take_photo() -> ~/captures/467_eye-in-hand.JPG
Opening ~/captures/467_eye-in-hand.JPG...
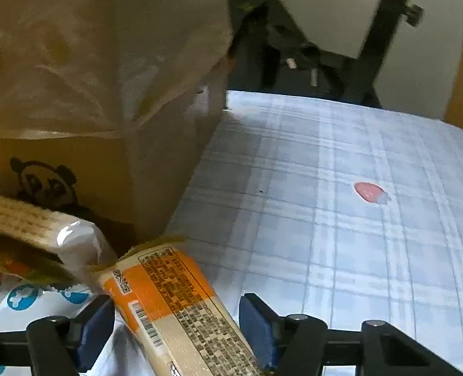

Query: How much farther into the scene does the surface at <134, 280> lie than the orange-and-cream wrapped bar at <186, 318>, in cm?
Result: 2.1 cm
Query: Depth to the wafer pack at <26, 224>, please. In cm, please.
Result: 15.4 cm
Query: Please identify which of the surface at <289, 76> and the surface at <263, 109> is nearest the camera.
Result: the surface at <263, 109>
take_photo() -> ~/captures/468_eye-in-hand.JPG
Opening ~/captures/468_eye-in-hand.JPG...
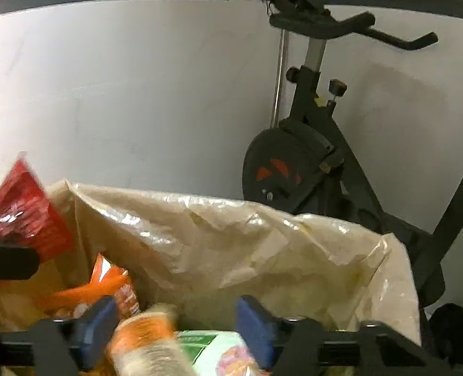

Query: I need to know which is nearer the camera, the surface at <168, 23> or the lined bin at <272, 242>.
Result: the lined bin at <272, 242>
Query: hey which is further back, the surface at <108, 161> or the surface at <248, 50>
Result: the surface at <248, 50>
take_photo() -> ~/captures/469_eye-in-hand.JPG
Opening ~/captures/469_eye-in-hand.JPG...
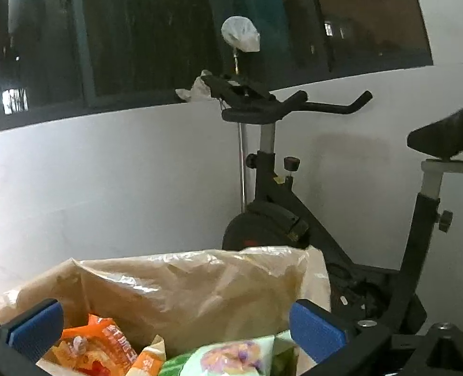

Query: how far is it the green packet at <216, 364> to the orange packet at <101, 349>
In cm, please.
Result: 14.4 cm
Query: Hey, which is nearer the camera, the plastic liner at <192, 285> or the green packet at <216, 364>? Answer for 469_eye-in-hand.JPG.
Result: the green packet
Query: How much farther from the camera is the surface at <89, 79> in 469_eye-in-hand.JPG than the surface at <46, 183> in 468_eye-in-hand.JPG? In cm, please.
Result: 26.5 cm
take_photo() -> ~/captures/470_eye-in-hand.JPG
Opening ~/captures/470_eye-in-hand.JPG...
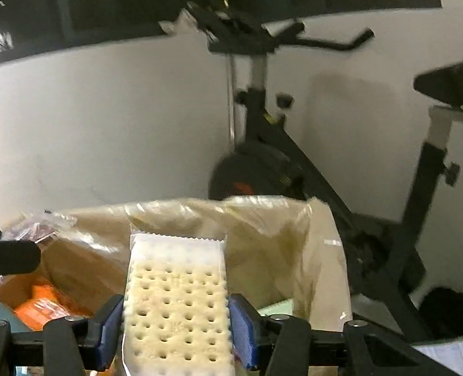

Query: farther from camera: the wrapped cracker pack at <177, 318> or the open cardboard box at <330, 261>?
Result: the open cardboard box
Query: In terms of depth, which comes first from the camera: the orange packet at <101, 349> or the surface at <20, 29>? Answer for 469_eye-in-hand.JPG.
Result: the orange packet at <101, 349>
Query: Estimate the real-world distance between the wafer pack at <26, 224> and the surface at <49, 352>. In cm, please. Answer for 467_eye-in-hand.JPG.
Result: 10.7 cm
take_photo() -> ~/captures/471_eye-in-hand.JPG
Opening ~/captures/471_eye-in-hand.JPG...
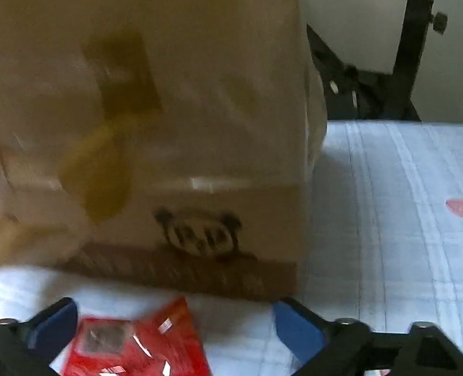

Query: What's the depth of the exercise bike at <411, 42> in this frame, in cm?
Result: 74.7 cm
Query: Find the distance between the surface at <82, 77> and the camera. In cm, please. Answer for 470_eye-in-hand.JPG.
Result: 107.2 cm
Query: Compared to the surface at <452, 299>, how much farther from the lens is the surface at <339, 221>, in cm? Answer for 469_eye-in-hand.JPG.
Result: 34.7 cm
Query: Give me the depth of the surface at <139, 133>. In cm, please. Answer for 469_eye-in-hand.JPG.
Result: 130.5 cm
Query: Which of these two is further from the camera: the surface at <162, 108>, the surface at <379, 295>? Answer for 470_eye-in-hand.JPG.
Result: the surface at <162, 108>
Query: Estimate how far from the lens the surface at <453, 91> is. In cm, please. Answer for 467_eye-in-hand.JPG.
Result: 42.6 cm
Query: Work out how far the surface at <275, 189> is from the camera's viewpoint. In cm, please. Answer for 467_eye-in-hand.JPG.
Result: 25.6 cm
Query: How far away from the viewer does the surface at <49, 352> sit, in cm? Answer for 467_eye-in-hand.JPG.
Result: 6.8 cm
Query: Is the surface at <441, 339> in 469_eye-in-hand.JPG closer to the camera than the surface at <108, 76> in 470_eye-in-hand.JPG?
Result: yes
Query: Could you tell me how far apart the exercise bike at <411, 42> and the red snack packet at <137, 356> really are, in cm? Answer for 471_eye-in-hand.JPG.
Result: 88.4 cm
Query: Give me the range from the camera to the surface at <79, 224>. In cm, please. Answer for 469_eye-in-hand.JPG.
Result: 114.7 cm
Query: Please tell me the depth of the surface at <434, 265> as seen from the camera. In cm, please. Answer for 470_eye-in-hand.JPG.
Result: 103.2 cm
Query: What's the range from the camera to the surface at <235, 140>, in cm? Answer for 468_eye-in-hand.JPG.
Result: 139.9 cm
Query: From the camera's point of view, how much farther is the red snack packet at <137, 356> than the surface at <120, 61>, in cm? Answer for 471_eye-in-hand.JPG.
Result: 3.7 cm
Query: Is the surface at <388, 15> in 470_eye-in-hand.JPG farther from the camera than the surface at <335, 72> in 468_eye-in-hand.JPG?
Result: no
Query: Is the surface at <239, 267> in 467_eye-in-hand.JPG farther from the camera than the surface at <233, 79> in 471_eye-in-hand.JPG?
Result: yes
